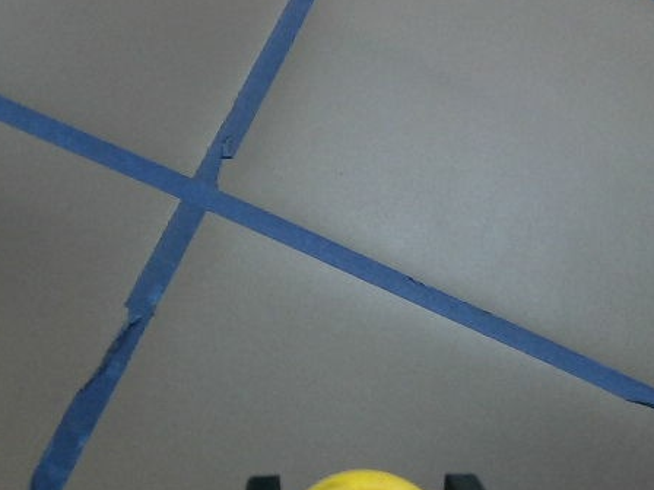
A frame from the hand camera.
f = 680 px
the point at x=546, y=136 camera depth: 32.0 cm
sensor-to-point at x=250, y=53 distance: 29.2 cm
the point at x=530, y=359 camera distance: 26.6 cm
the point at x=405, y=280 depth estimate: 26.6 cm
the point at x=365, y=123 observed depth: 29.3 cm
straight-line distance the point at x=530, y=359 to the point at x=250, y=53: 17.1 cm
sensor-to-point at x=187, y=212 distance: 25.2 cm
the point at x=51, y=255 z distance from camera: 23.0 cm
